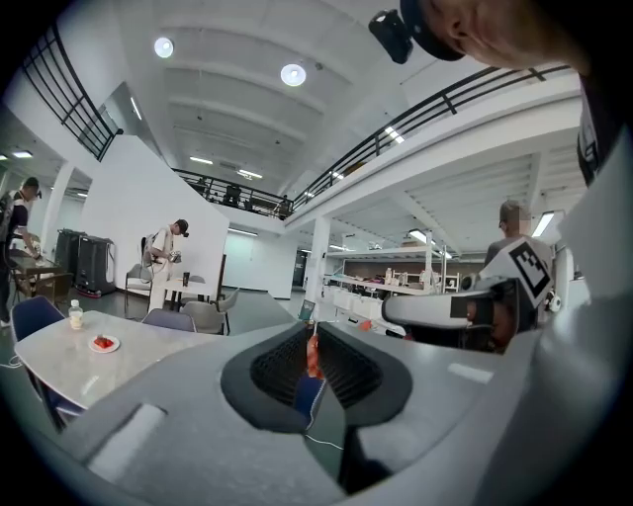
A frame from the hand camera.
In camera coordinates, the point at (325,241) has a depth of 9.7 ft.
From the viewpoint of this photo, the point at (317,153) is 14.1 ft away.
Along the camera's viewing axis, the point at (361,197) is 6.7 ft out.
In camera coordinates, the point at (433,206) has a depth of 7.4 ft.
From the viewpoint of this photo, the point at (376,134) is 7.1 ft away.
The depth at the point at (347,144) is 15.7 ft.
The camera's distance to the point at (267,301) comes out to 15.3 ft.
